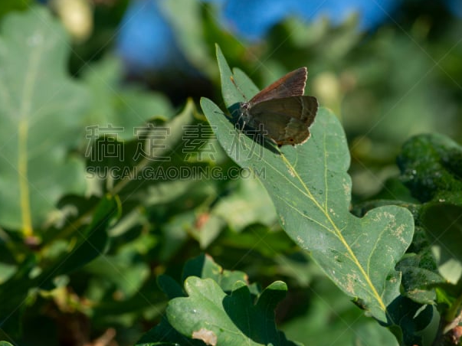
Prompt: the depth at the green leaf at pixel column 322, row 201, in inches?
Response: 10.4 inches.

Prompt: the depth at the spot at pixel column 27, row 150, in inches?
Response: 14.0 inches.

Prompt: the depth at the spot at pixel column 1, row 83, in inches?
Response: 14.5 inches.

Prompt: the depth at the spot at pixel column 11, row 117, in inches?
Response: 14.3 inches.

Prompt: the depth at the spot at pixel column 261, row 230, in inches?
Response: 12.2 inches.

